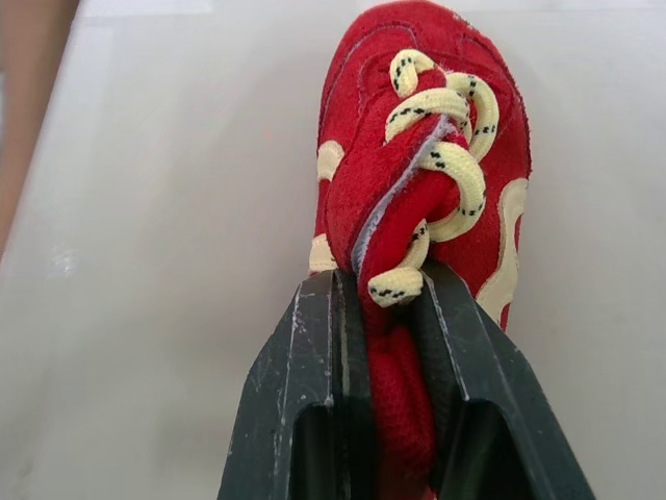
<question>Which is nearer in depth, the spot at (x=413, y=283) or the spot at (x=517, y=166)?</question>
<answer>The spot at (x=413, y=283).</answer>
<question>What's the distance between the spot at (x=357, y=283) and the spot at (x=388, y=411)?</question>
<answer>Approx. 2.2 cm.</answer>
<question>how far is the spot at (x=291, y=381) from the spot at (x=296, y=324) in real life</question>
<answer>Approx. 1.1 cm.</answer>
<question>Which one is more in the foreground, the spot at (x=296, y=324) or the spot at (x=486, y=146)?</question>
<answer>The spot at (x=296, y=324).</answer>
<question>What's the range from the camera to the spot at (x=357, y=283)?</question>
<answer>Approx. 7.3 cm.</answer>
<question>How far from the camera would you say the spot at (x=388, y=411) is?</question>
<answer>Approx. 6.2 cm.</answer>
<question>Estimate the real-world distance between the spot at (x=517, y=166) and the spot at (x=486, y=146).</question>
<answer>Approx. 1.9 cm.</answer>
